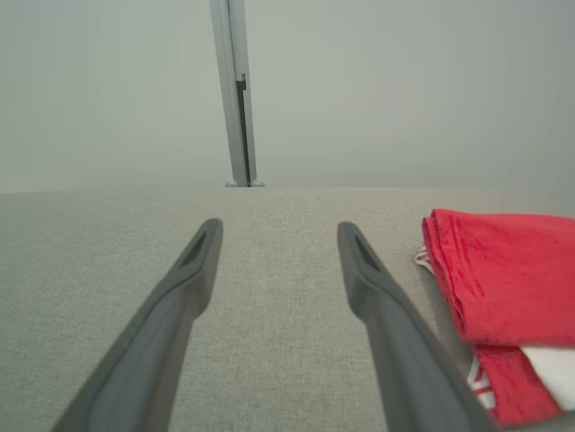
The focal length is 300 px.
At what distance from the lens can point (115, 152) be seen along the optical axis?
0.76 meters

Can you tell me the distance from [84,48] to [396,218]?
29.48 inches

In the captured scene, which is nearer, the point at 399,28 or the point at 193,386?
the point at 193,386

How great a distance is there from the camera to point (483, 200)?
424 millimetres

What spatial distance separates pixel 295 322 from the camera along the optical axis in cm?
23.7

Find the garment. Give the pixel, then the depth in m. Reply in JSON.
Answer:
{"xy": [547, 288], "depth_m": 0.201}

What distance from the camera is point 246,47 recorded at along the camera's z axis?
2.027 ft

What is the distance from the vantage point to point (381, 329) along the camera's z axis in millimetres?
72

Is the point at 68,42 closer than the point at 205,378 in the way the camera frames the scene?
No

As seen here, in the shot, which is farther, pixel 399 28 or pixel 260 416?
pixel 399 28

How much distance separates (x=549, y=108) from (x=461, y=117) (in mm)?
187

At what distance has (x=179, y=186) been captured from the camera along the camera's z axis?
796 mm

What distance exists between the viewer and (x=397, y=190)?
45.5 centimetres

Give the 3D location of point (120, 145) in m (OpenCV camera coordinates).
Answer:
(-0.432, -0.183, 0.746)

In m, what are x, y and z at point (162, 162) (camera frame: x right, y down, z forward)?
(-0.328, -0.142, 0.763)

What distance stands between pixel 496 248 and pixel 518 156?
614mm

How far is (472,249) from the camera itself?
0.786 ft

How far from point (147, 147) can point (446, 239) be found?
72.7 cm
